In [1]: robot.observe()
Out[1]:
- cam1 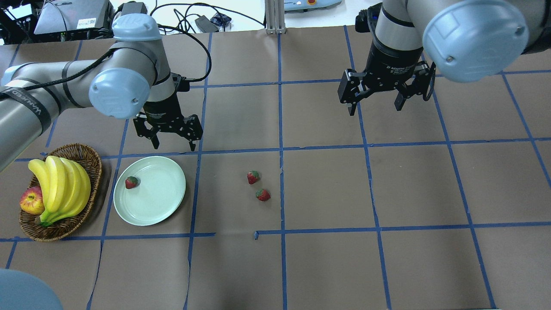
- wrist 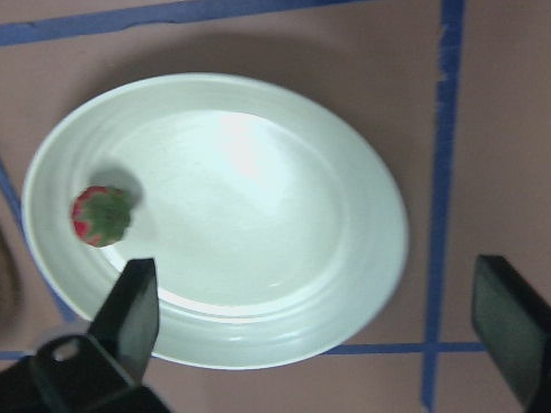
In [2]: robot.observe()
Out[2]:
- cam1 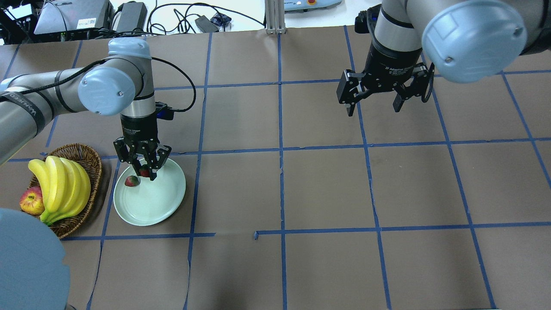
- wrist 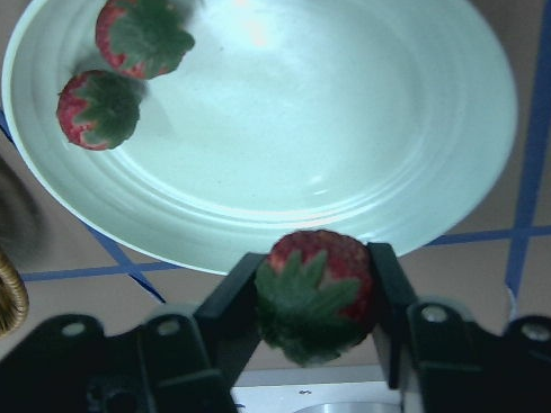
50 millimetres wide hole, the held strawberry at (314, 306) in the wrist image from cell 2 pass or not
yes

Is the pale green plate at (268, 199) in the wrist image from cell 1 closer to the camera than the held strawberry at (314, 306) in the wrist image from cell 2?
no

